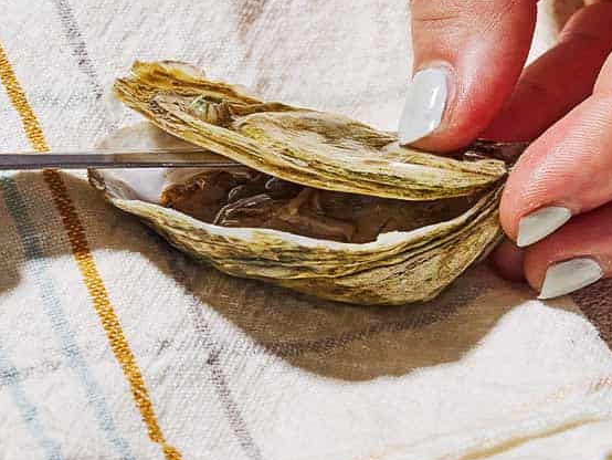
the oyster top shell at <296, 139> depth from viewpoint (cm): 32.9
